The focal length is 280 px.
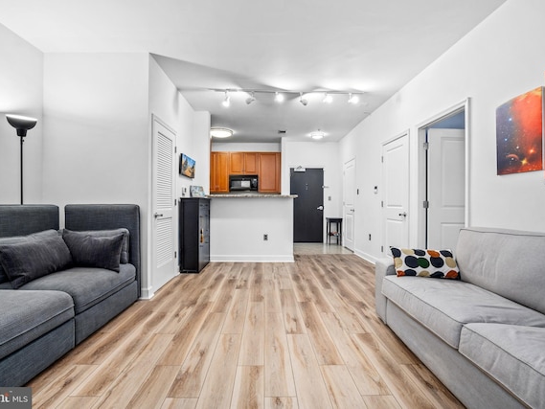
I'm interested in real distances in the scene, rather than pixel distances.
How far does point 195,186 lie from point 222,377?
3.53 metres

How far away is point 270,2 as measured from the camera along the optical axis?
2289mm

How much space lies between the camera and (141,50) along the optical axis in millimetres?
2994

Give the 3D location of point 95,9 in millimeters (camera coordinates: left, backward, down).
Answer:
(1504, -2367, -1658)

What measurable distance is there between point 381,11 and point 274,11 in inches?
36.1

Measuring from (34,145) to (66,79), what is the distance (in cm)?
77

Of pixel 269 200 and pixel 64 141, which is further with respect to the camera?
pixel 269 200

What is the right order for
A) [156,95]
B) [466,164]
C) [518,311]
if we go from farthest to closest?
[156,95] → [466,164] → [518,311]

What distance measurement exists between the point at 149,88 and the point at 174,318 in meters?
2.39

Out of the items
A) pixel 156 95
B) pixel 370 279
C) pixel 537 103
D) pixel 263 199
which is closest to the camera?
pixel 537 103

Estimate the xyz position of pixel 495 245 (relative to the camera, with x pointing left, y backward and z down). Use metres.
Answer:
(-1.53, -1.92, 0.28)

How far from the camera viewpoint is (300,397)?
1.45 metres

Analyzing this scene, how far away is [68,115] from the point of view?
9.79 ft

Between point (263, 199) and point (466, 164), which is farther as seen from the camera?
point (263, 199)

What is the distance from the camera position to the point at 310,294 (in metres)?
3.17

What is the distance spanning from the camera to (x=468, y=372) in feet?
4.34

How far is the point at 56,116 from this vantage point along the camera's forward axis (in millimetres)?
2986

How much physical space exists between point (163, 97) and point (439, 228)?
3798 millimetres

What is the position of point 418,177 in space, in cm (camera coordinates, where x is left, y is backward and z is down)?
(-185, -355, -34)

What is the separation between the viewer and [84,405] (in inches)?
54.2

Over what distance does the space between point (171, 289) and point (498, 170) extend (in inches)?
137

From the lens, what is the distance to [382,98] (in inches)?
171

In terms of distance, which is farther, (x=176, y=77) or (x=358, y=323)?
(x=176, y=77)
